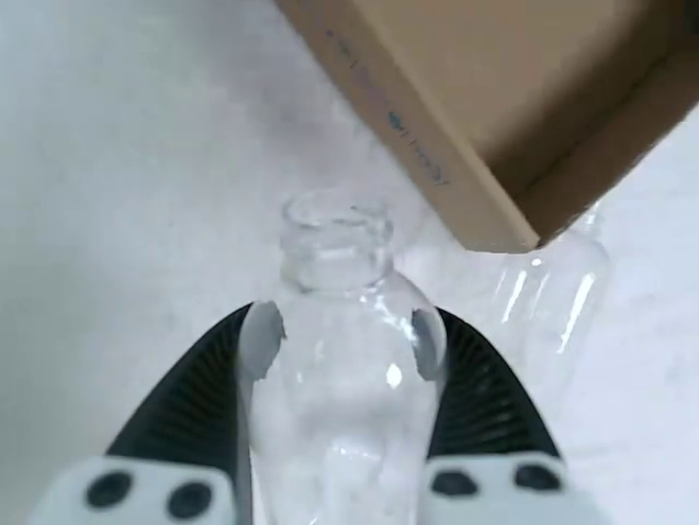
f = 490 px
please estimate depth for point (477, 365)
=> 10.8 cm.
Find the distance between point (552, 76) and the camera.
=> Approximately 23.8 cm.
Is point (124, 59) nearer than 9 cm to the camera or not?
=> nope
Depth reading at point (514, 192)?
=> Roughly 23.8 cm.
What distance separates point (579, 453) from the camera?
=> The depth is 25.4 cm.
